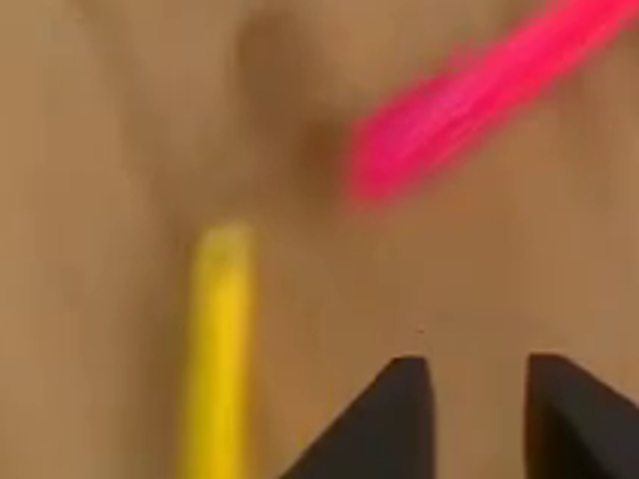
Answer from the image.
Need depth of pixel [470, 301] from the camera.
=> Around 19.2 cm.
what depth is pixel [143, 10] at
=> Around 18.9 cm.
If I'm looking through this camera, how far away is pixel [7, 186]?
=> Around 19.1 cm.
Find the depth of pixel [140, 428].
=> Around 19.3 cm.
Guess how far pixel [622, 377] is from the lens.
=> Around 19.3 cm.
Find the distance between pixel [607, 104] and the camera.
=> Around 19.0 cm.
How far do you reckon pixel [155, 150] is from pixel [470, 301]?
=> Around 6.7 cm.
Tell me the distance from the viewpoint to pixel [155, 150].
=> Around 19.0 cm.
